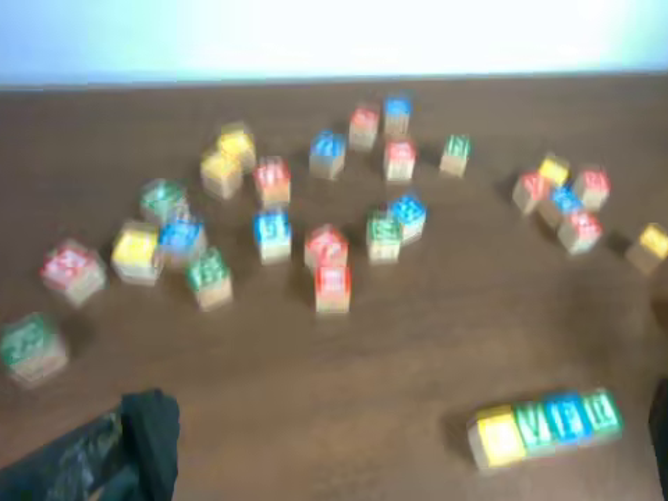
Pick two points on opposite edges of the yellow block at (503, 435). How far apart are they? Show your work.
Real size ~ 3.0 cm
Endpoints: (481, 442), (517, 431)
Size in pixels = sqrt((517 - 481)**2 + (442 - 431)**2) = 38 px
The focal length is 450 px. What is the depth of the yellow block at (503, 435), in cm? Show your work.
Distance from the camera = focal length * real size / size in pixels = 450 * 3.0 / 38 = 35.5 cm
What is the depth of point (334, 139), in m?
0.522
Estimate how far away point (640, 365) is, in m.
0.439
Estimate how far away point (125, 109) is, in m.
0.547
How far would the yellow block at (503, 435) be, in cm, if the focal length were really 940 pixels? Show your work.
Distance from the camera = focal length * real size / size in pixels = 940 * 3.0 / 38 = 74.2 cm
